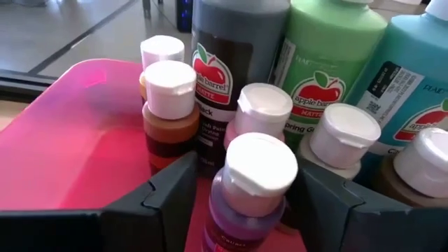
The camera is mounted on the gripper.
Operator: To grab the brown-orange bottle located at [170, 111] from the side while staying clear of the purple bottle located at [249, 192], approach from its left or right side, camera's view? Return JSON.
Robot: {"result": "left"}
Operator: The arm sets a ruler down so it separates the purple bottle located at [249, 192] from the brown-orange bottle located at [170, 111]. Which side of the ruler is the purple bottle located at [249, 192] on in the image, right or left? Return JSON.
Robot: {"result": "right"}
